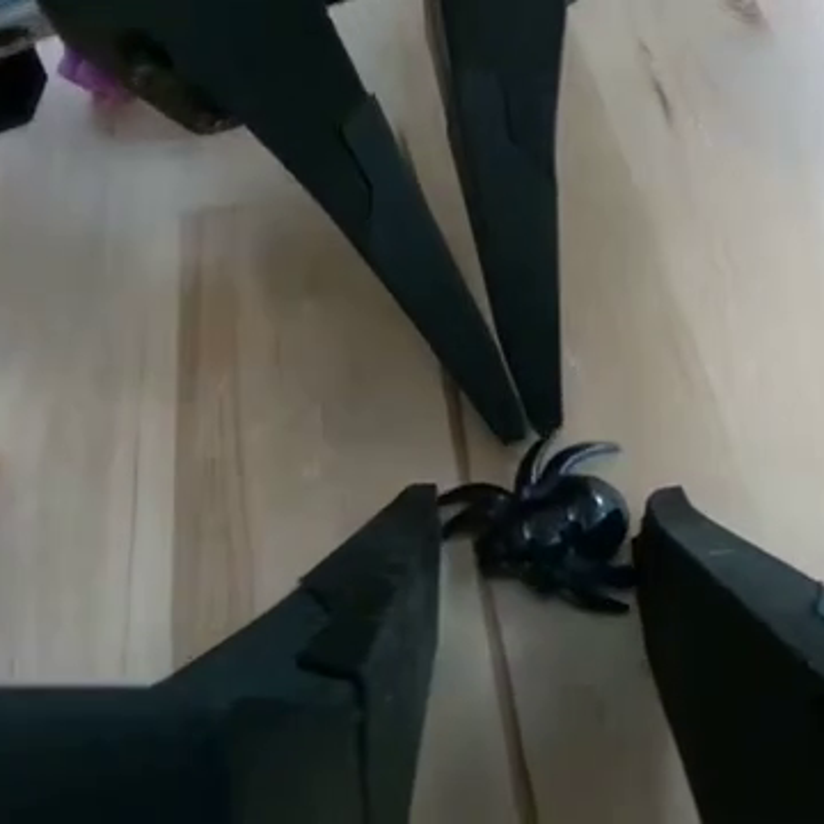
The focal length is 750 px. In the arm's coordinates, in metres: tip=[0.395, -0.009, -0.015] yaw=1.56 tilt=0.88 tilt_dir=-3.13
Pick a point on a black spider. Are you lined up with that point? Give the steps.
Black spider: pixel (552, 527)
Going straight down, the gripper lands at: (548, 535)
Error right in the picture ≈ 0.000 m
Error up in the picture ≈ -0.002 m
Picture right, in the arm's axes = (cos(yaw), sin(yaw)) = (cos(1.56), sin(1.56)) = (0.011, 1.000)
Picture up, in the arm's axes = (-sin(yaw), cos(yaw)) = (-1.000, 0.011)
Move = error right * picture right + error up * picture up = 0.000 * (0.011, 1.000) + (-0.002) * (-1.000, 0.011) = (0.002, 0.000) m
Goal = tip + move = (0.395, -0.009) + (0.002, 0.000) = (0.397, -0.009) m
Length of the move = sqrt(0.002^2 + 0.000^2) = 0.002 m
Lined up (within 0.02 m)? 0.002 < 0.02, so yes
